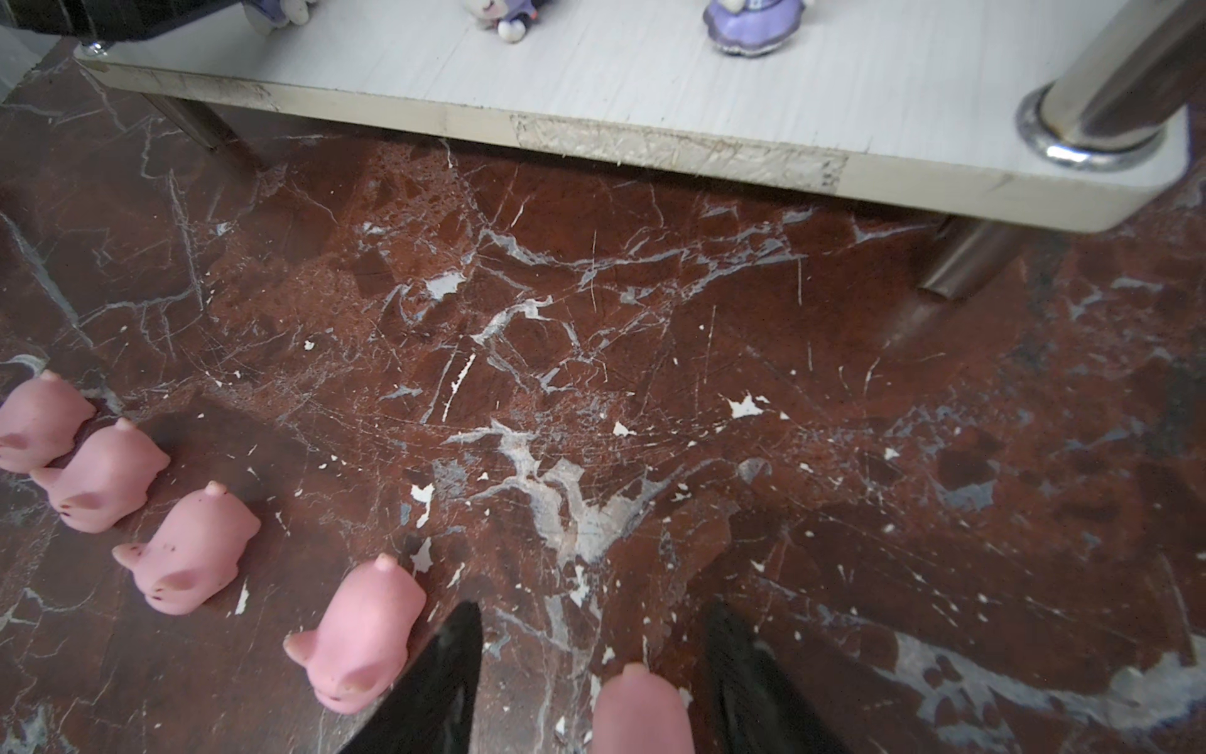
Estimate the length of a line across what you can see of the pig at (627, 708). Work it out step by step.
Actual size ≈ 2.7 cm
Opposite edges: (594, 708), (687, 708)
Apparent size = 687 - 594 = 93 px
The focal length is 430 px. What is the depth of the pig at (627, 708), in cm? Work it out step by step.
Depth = focal length × actual size / apparent size = 430 × 2.7 / 93 = 12.5 cm
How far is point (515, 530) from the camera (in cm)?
17.0
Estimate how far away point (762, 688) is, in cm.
6.7
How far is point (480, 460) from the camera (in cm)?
18.4
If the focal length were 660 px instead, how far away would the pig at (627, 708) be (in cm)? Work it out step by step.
Depth = focal length × actual size / apparent size = 660 × 2.7 / 93 = 19.2 cm
